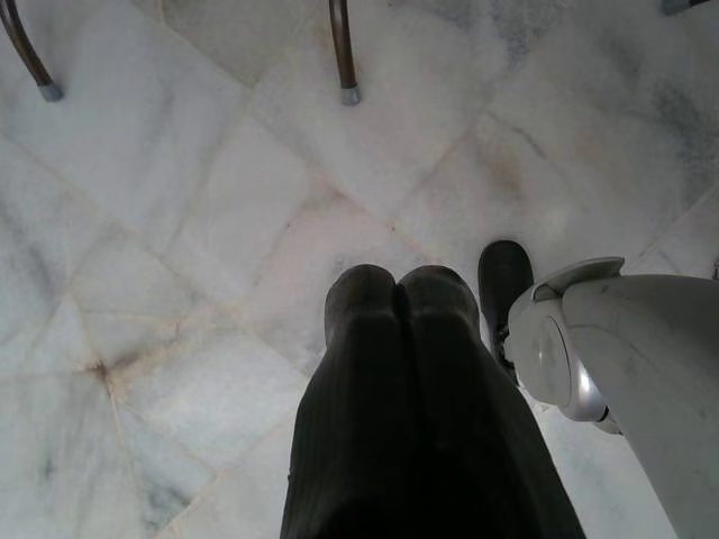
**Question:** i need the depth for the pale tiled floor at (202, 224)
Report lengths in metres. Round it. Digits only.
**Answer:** 0.67

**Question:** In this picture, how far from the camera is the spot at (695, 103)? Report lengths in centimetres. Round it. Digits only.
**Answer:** 58

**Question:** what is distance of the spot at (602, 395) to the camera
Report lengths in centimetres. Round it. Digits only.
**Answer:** 23

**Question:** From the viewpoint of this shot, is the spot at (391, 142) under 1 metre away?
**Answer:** yes

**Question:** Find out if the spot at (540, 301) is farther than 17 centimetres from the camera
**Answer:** yes

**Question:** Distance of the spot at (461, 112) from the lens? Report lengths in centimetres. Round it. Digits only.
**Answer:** 61

